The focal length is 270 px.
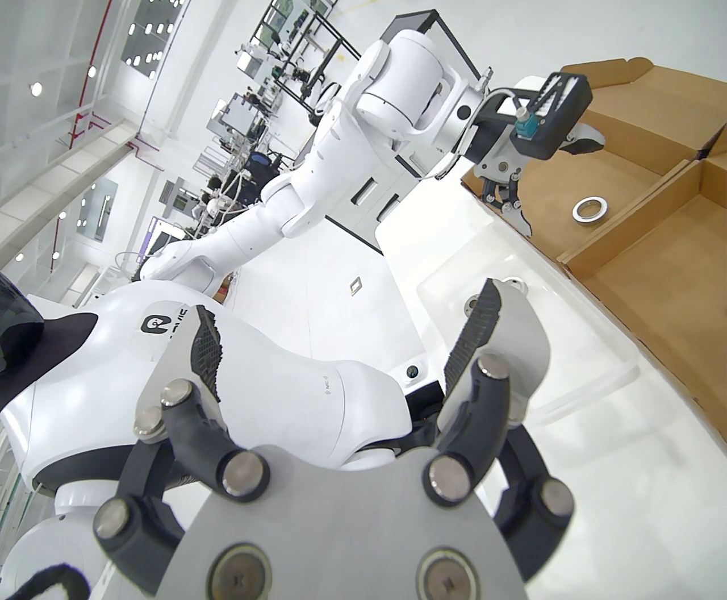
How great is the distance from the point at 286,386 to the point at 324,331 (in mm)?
1906

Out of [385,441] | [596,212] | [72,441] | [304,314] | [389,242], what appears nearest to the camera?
[72,441]

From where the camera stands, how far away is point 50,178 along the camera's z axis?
3963 millimetres

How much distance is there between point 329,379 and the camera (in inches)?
20.96

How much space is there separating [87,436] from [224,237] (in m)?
0.350

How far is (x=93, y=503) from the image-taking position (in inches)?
10.58

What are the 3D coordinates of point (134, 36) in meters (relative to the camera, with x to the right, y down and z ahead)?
(-3.333, -3.969, 3.957)

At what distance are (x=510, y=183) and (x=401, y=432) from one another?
0.497 metres

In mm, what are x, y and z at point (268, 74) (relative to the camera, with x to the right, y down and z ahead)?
(-1202, -3264, 4055)

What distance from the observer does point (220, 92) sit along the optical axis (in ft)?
14.035

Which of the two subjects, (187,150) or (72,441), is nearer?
(72,441)

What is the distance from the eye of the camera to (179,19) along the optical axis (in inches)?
147.61

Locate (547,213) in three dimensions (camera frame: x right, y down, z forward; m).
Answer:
(0.382, -0.142, 0.496)

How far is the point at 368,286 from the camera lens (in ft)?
6.821

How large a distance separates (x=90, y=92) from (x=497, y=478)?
22.670 ft

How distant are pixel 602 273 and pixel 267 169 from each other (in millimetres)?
3070

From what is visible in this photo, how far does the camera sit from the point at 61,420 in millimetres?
278

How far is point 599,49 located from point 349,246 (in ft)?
6.757

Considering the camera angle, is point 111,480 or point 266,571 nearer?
point 266,571

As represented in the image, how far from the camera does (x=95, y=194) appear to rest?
4.891m

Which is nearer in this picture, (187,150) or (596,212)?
(596,212)

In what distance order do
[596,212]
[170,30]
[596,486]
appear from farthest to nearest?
[170,30], [596,212], [596,486]

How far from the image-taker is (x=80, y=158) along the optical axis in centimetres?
427.9
